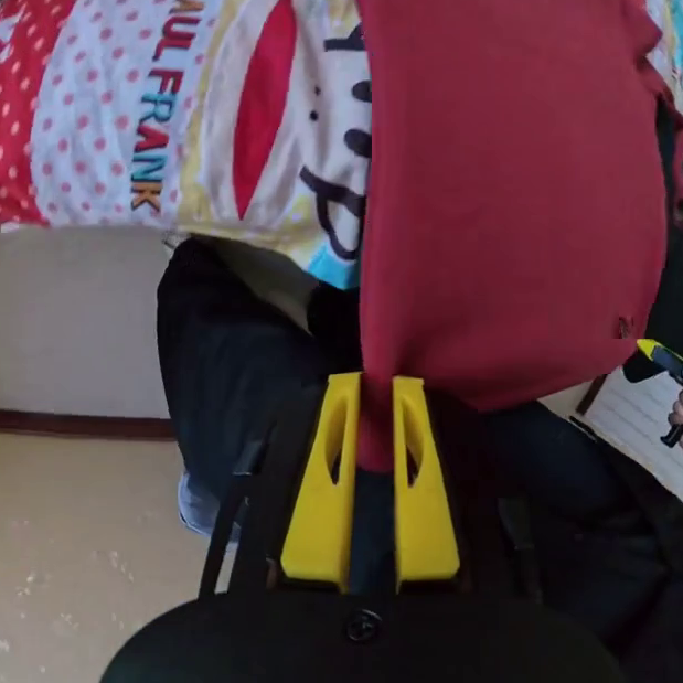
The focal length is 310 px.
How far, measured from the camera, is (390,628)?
39 millimetres

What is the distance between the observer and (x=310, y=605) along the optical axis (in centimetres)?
4.4

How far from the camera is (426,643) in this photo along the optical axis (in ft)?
0.116

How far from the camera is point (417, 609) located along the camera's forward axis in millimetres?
41

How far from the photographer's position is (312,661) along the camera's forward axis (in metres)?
0.034

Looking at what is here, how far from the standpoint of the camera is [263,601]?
4.5 centimetres

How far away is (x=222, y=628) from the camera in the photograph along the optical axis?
0.039 m

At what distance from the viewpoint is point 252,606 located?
0.044 metres

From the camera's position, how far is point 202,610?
4.2 cm
